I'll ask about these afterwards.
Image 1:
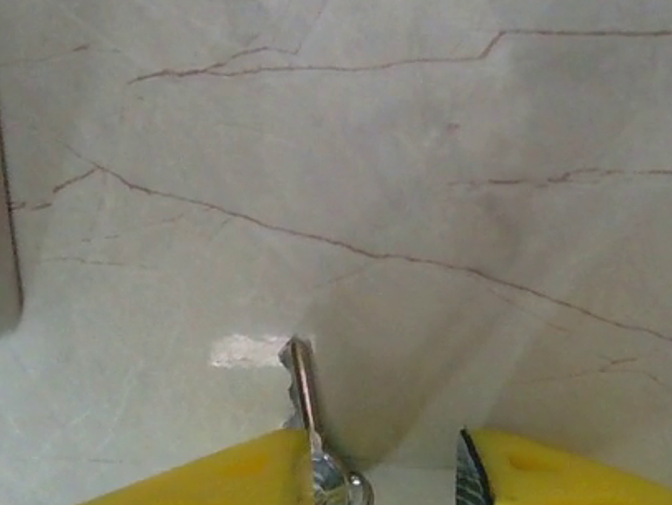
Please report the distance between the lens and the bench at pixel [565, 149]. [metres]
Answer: 0.073
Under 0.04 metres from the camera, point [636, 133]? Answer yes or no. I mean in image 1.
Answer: No
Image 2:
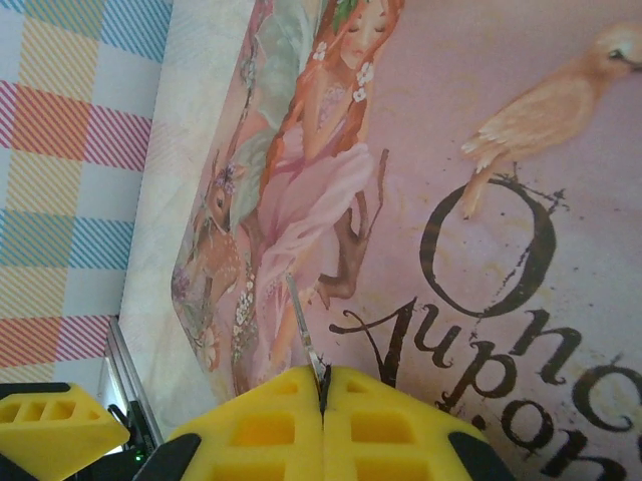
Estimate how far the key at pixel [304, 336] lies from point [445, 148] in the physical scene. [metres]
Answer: 0.063
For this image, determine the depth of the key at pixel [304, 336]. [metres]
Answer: 0.112
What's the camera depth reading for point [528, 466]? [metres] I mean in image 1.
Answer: 0.078
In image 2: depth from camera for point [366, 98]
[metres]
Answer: 0.102
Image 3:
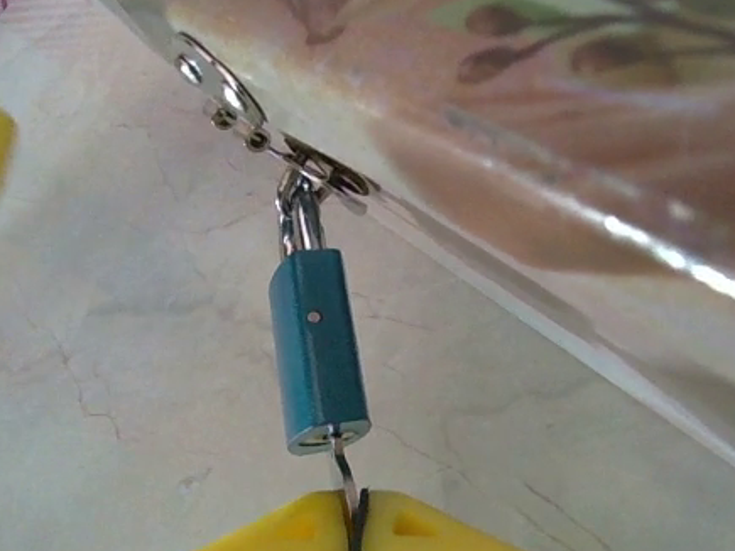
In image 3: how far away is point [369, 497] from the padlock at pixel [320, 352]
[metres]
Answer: 0.020
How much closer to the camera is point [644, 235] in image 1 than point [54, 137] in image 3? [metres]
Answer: 0.256
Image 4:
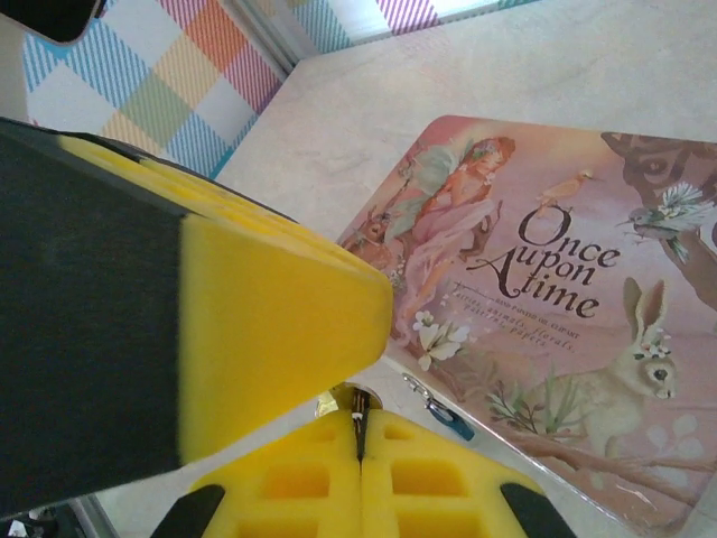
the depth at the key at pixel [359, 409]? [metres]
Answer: 0.092
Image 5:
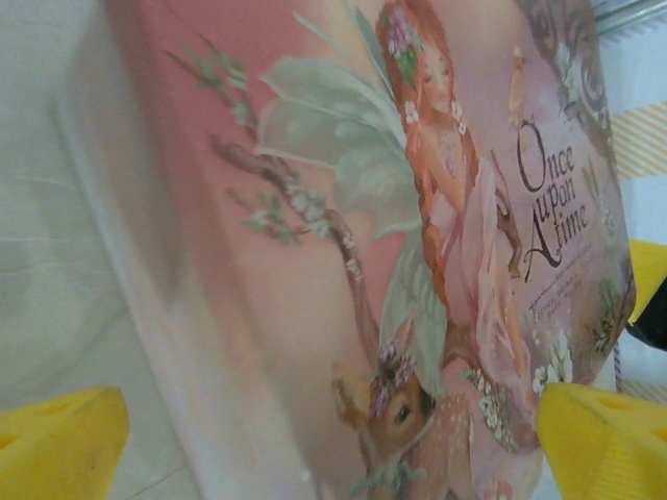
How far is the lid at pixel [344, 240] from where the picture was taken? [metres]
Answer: 0.086
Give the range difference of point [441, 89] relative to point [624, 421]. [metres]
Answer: 0.043
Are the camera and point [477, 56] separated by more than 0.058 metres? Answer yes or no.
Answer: Yes
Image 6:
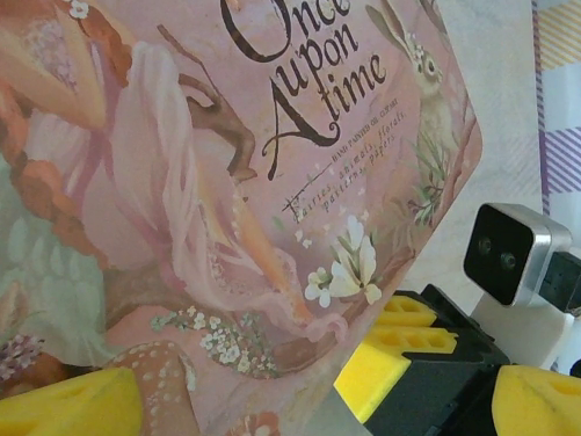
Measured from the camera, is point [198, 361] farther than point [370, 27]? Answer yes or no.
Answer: No
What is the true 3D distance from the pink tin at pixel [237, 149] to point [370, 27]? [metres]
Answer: 0.079
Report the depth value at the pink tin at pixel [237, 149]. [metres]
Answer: 0.124
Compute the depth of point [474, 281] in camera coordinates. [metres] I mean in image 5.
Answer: 0.120
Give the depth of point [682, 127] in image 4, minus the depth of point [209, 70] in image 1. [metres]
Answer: 0.235
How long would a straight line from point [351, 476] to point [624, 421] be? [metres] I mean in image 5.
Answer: 0.052
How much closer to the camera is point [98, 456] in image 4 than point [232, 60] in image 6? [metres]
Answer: 0.062
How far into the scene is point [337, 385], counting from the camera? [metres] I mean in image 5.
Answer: 0.084
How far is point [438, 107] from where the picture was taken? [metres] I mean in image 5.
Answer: 0.112
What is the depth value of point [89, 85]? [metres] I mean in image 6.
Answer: 0.099
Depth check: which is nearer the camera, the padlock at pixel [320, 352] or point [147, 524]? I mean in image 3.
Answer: padlock at pixel [320, 352]
